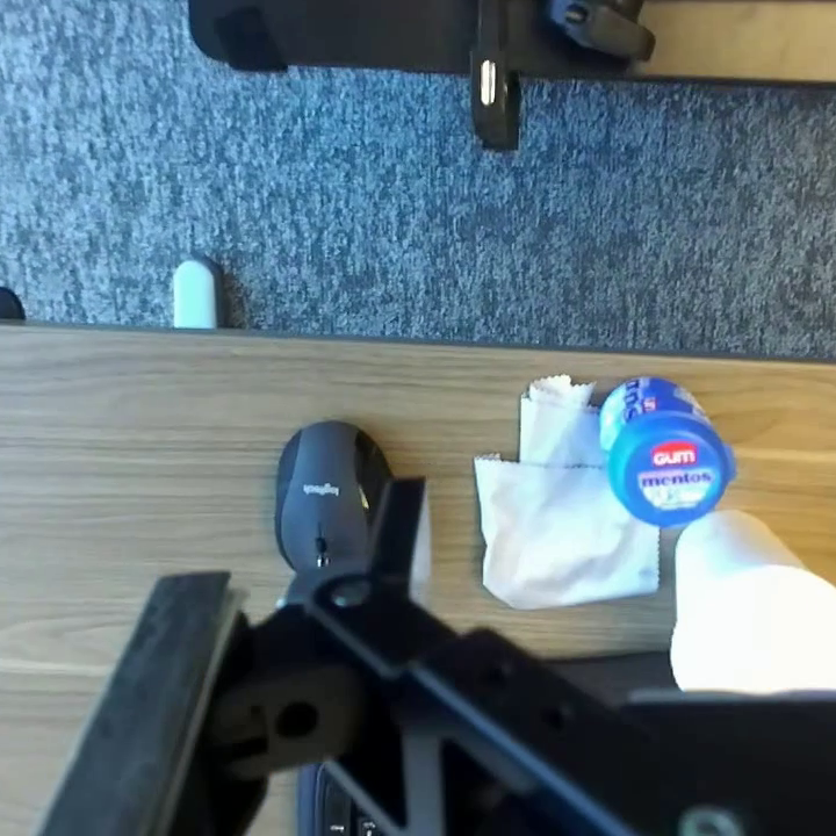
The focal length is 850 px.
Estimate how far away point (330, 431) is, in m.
0.48
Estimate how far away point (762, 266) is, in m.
1.16
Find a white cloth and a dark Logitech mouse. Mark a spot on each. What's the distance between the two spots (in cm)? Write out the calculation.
White cloth: at (570, 549), depth ≈ 49.5 cm
Dark Logitech mouse: at (332, 462), depth ≈ 47.3 cm
Gap across the image ≈ 14.4 cm
Depth gap = 49.5 − 47.3 = 2.2 cm
Distance = √(gap across the image² + depth gap²) = √(14.4² + 2.2²) = 14.6 cm
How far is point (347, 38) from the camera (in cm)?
44.8
